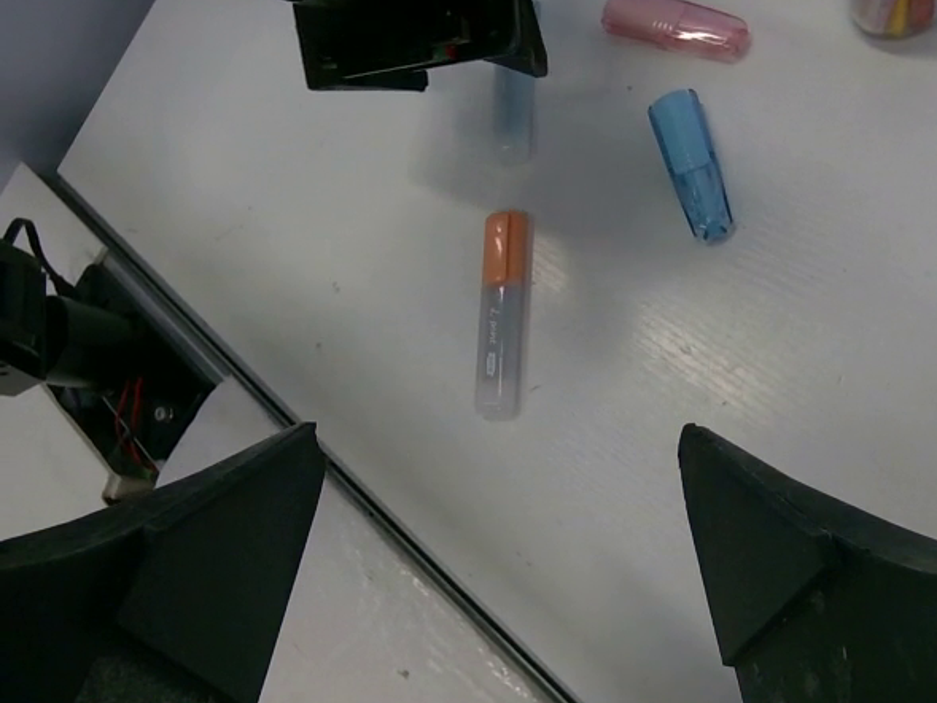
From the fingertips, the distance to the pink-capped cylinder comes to 12 inches.
